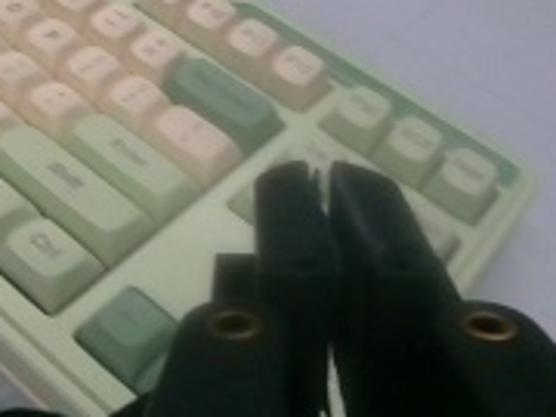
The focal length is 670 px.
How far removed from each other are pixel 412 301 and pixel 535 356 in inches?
0.58

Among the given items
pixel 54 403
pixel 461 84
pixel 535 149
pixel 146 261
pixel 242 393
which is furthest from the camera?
pixel 461 84

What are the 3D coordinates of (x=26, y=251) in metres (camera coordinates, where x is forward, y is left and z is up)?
(0.164, 0.062, -0.011)

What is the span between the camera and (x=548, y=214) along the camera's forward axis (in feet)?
0.852

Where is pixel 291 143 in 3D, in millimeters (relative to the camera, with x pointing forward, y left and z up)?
(210, -4, 20)

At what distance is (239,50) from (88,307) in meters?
0.102

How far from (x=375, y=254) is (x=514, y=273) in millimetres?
170

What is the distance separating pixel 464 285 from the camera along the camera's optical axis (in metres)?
0.190

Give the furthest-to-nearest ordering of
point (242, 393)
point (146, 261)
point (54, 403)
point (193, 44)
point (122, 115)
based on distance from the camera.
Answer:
point (193, 44) → point (122, 115) → point (146, 261) → point (54, 403) → point (242, 393)

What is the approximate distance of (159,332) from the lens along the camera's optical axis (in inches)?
6.19

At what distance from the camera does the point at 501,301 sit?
0.225 metres

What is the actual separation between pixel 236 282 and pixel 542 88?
10.73 inches

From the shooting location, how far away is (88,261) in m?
0.167

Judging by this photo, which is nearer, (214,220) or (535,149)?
(214,220)

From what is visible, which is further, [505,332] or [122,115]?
[122,115]

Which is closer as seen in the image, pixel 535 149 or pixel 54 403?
pixel 54 403

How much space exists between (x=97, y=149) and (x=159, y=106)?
0.027m

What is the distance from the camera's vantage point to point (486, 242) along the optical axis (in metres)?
0.201

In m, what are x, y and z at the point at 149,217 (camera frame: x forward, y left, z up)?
(0.180, 0.034, -0.002)

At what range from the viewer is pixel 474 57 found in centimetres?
32.4

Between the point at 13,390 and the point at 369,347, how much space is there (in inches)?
4.86

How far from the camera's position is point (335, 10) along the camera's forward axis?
0.324 meters

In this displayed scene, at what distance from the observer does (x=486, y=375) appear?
66mm
